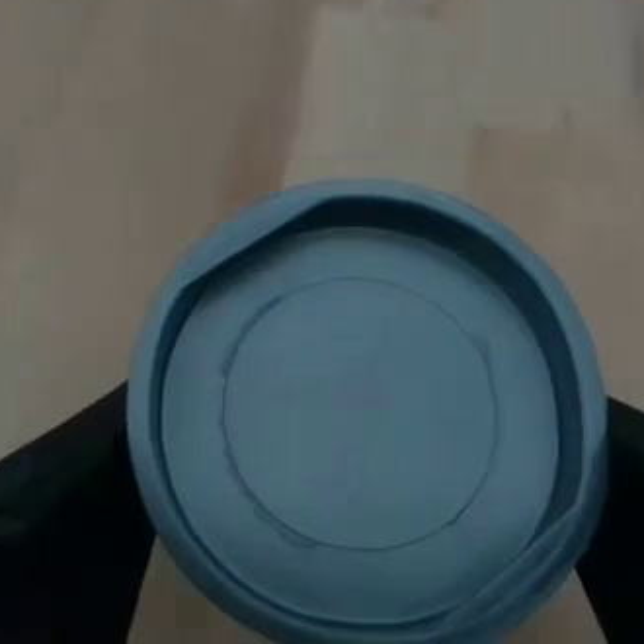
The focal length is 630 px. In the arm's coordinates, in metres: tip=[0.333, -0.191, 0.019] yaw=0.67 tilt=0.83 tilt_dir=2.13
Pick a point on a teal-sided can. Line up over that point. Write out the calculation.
Teal-sided can: pixel (369, 422)
Where the gripper would land: (363, 408)
Offset right in the picture: about -0.003 m
Offset up in the picture: about -0.008 m
Picture right, in the arm's axes = (cos(yaw), sin(yaw)) = (cos(0.67), sin(0.67)) = (0.784, 0.621)
Picture up, in the arm's axes = (-sin(yaw), cos(yaw)) = (-0.621, 0.784)
Move = offset right * picture right + offset up * picture up = -0.003 * (0.784, 0.621) + (-0.008) * (-0.621, 0.784) = (0.003, -0.008) m
Target = tip + move = (0.333, -0.191) + (0.003, -0.008) = (0.336, -0.199) m
Distance to move = sqrt(0.003^2 + (-0.008)^2) = 0.009 m
Lined up to begin with (within 0.02 m)? 0.009 < 0.02, so yes
